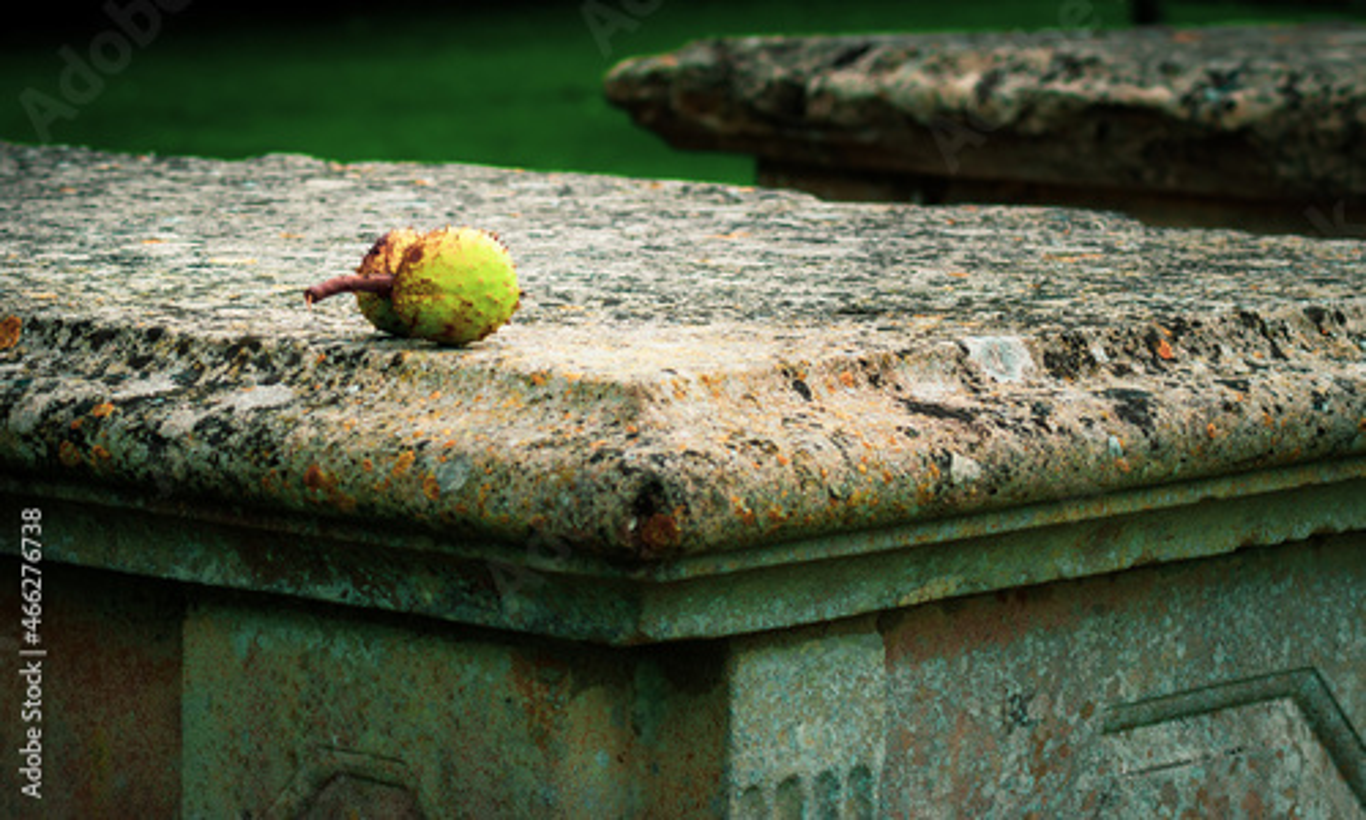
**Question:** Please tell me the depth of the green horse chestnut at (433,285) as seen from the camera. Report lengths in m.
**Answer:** It's roughly 0.796 meters from the lens.

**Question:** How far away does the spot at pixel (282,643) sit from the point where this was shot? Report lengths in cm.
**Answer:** The depth is 80.9 centimeters.

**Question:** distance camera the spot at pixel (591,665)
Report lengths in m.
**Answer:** The camera is 0.768 meters from the spot at pixel (591,665).

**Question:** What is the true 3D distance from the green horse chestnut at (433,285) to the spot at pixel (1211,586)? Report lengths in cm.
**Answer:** About 24.0 centimeters, straight-line.

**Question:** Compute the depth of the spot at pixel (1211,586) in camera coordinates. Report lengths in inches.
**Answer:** Estimated at 33.8 inches.

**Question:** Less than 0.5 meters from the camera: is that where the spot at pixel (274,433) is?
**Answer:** Nope.

